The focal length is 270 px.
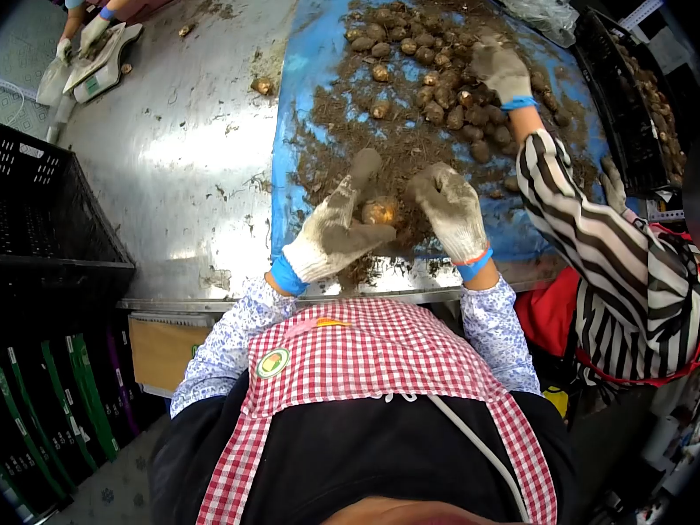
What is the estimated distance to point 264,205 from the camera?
49.3 centimetres

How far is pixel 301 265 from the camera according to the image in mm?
296

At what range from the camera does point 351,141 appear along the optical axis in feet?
1.585

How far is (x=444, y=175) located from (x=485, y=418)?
25.1 centimetres

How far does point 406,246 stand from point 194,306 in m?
0.431

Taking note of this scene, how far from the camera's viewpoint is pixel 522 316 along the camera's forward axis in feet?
1.738

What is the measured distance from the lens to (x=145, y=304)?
476 mm

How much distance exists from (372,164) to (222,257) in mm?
365

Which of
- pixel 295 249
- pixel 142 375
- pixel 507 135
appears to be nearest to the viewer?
pixel 295 249

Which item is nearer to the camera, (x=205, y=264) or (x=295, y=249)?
(x=295, y=249)

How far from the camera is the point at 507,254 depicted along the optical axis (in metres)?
0.493

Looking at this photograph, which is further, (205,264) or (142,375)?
(142,375)

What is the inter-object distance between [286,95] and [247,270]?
38.1 centimetres

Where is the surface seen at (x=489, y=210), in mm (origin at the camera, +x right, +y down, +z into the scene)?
(284, -104, 490)

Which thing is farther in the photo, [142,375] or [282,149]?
[142,375]

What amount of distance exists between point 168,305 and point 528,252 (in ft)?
2.563

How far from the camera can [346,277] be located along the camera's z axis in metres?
0.490

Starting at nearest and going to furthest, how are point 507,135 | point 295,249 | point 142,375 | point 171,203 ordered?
point 295,249 → point 507,135 → point 171,203 → point 142,375

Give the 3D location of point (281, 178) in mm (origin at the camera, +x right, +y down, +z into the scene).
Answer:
(-131, -161, 489)

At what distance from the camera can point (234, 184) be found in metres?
0.494

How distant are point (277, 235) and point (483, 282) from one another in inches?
14.35

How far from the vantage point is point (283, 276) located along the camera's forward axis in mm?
306

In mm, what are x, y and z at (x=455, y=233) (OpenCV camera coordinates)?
(118, -32, 283)
